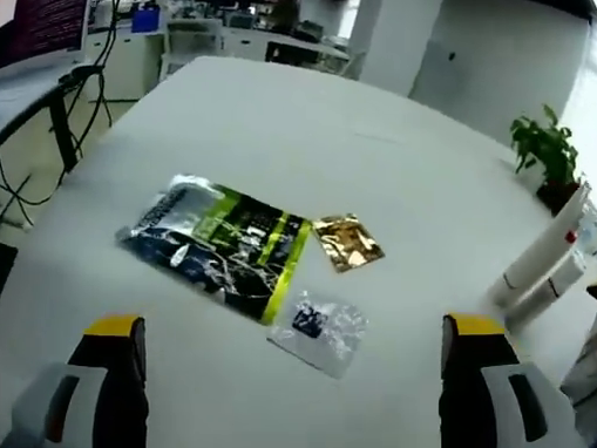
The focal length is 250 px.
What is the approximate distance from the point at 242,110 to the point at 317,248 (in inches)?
12.90

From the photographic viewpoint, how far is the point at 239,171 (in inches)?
11.70

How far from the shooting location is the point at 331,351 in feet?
0.566

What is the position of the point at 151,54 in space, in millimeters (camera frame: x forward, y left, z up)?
(1595, 1355, 1532)

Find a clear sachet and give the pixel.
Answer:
(320,330)

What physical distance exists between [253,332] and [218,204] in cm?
13.5

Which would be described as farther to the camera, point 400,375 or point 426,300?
point 426,300

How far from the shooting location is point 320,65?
7.504 feet

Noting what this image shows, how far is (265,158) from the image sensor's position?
330 millimetres

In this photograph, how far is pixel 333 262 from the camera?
9.24 inches

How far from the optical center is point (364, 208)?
0.305m

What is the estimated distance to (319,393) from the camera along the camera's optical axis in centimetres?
14.8

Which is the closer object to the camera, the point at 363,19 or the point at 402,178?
the point at 402,178

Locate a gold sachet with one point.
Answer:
(350,242)

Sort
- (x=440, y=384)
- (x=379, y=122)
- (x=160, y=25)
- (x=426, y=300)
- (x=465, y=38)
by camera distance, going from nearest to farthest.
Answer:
(x=440, y=384) → (x=426, y=300) → (x=379, y=122) → (x=160, y=25) → (x=465, y=38)

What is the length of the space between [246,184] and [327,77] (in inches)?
30.33

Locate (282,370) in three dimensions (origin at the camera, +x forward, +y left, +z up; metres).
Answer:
(0.155, 0.011, -0.104)

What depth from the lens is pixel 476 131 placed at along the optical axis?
1.080 meters

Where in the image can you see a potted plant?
[547, 149]

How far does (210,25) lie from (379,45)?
1.901 meters
